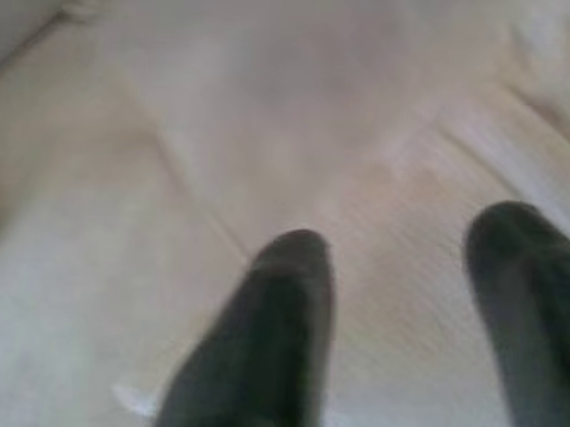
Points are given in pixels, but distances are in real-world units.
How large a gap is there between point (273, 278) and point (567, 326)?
37mm

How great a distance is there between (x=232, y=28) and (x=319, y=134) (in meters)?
0.17

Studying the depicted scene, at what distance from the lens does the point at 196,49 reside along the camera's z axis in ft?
1.72

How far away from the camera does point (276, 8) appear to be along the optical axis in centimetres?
49.0

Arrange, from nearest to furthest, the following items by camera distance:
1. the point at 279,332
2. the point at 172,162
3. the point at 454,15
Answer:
the point at 279,332, the point at 454,15, the point at 172,162

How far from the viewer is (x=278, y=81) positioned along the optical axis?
17.38 inches

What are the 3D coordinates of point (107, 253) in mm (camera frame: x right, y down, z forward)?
(-127, 28, 445)

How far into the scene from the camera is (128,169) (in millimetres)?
485

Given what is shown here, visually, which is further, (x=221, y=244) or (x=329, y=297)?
(x=221, y=244)

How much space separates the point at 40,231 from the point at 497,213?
470mm

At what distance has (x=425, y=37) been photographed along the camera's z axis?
1.263 feet

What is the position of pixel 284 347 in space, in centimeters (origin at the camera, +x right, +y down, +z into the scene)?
(0.0, 1.5, 6.9)

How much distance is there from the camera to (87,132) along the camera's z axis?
0.55 metres

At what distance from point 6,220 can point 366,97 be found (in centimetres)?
34.5

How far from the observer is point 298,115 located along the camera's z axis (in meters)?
0.41

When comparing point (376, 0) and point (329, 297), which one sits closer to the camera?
point (329, 297)

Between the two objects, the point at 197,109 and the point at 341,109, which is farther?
the point at 197,109

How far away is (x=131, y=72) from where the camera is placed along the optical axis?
0.56 m

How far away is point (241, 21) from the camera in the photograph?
0.51 m

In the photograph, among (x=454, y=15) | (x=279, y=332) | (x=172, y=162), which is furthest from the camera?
(x=172, y=162)

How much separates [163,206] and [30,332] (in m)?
0.13

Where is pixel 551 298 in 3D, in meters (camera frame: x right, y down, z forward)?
(0.032, 0.010, 0.069)

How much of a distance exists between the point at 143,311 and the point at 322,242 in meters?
0.32
